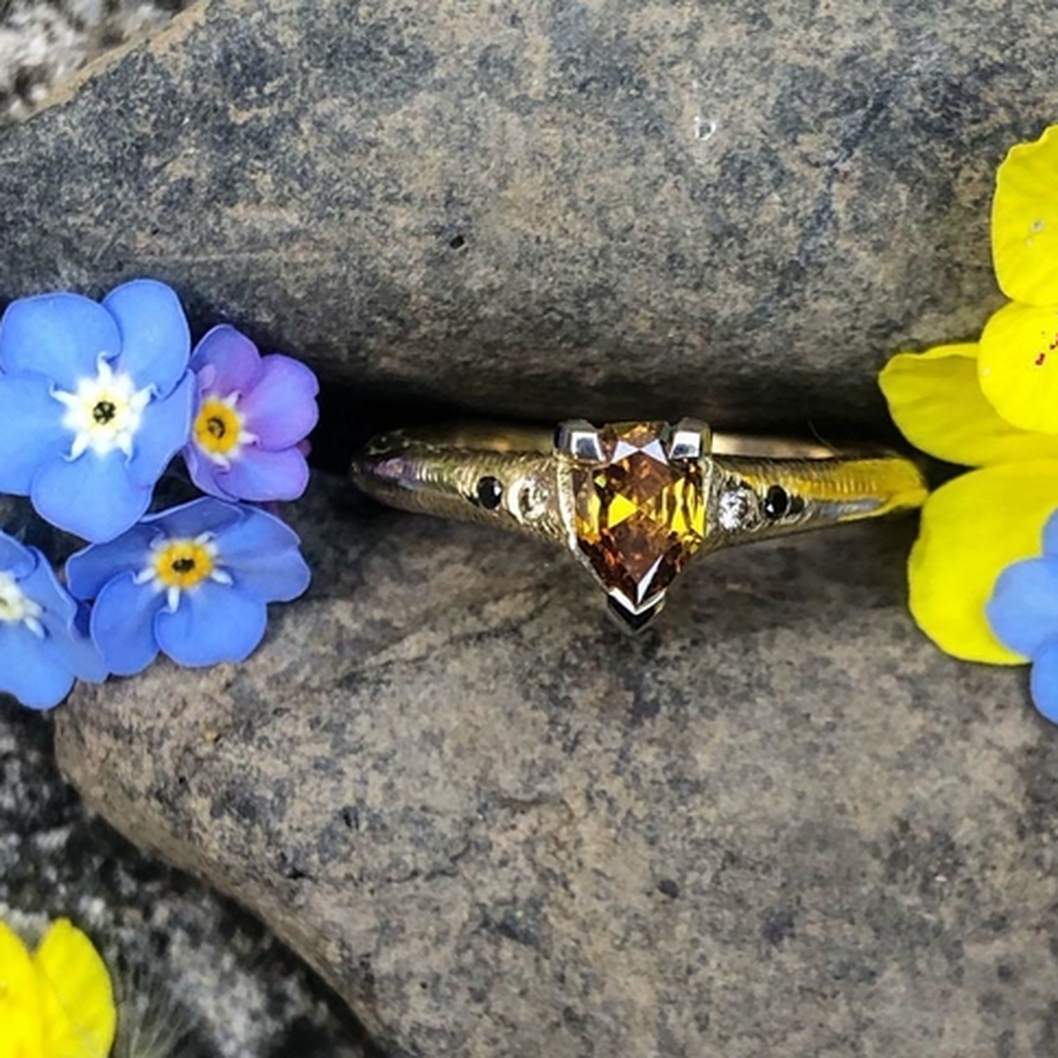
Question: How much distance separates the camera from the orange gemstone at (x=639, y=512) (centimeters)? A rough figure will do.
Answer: 8 cm from the camera.

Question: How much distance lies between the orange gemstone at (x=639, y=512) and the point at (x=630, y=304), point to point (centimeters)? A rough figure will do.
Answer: Roughly 1 cm.

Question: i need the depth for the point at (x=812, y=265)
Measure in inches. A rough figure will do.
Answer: Roughly 3 in.

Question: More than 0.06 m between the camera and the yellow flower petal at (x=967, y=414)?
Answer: Yes.

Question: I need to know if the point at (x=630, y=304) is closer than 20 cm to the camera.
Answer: Yes.

